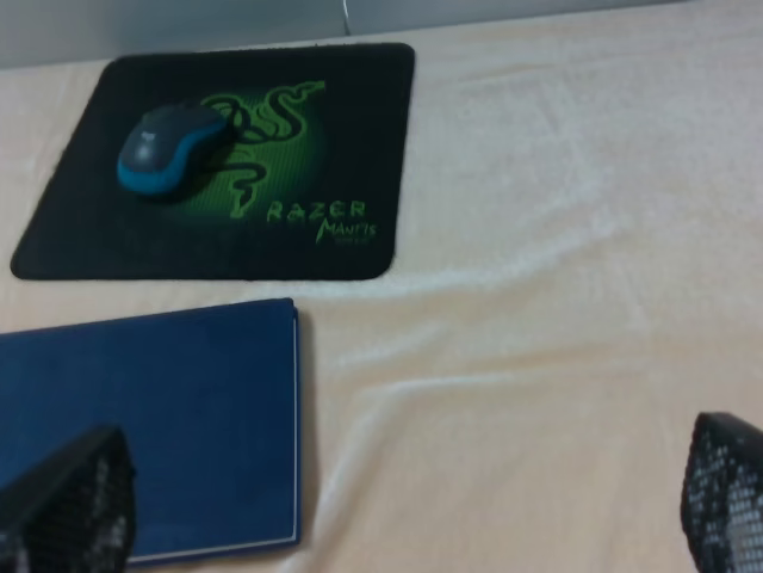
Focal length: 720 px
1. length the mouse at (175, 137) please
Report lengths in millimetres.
96
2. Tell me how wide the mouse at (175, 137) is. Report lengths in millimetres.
58
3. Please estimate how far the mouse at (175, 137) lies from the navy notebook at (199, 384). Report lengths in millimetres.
213
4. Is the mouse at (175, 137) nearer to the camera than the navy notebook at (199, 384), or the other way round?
navy notebook
